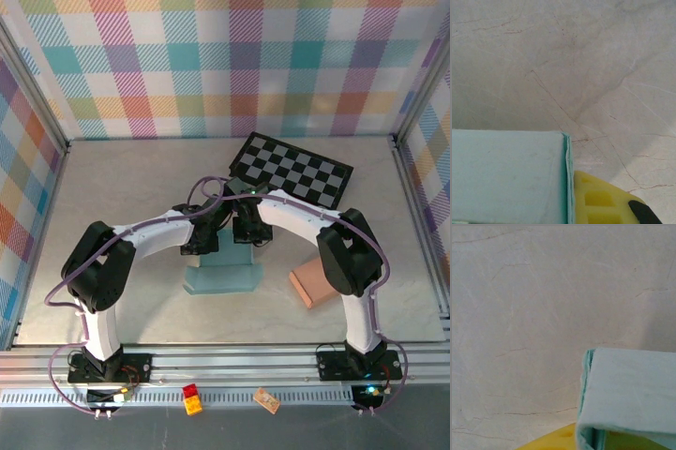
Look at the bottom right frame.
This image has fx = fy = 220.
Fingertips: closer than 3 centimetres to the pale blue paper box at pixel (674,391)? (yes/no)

No.

